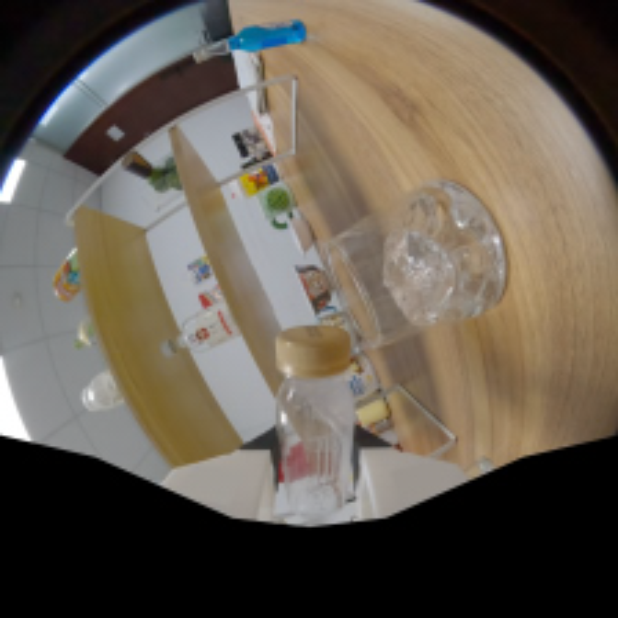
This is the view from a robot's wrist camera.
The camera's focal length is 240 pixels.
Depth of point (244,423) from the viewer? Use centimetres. I'd estimate 212.6 cm.
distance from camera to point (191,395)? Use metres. Looks like 0.327 m.
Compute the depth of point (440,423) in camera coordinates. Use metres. 0.264 m, roughly.
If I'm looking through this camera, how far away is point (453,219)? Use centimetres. 9.0 cm, roughly.
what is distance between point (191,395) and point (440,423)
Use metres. It comes to 0.365 m.
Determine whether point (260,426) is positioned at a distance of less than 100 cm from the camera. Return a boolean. false
